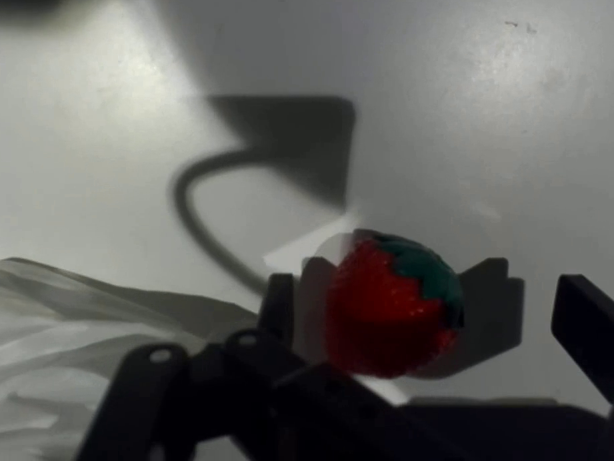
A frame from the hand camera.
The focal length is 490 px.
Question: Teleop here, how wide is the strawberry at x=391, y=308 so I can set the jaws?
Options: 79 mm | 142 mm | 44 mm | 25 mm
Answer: 44 mm

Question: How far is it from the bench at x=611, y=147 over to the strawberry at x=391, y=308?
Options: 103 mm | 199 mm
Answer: 103 mm

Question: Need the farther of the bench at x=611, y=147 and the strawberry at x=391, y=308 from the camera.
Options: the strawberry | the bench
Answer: the bench

